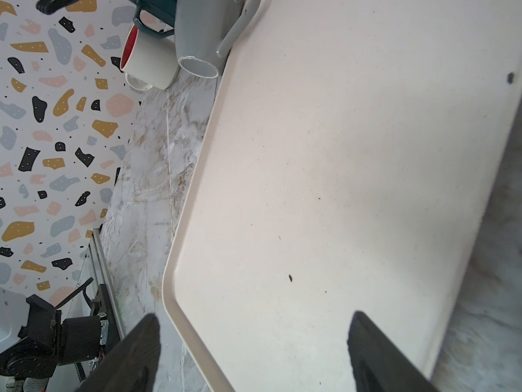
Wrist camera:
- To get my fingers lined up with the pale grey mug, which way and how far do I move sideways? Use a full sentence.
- Centering the tool tip on the pale grey mug calls for a sideways translation of 51 millimeters left.
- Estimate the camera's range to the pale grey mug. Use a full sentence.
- The distance between the lens and the pale grey mug is 293 millimeters.
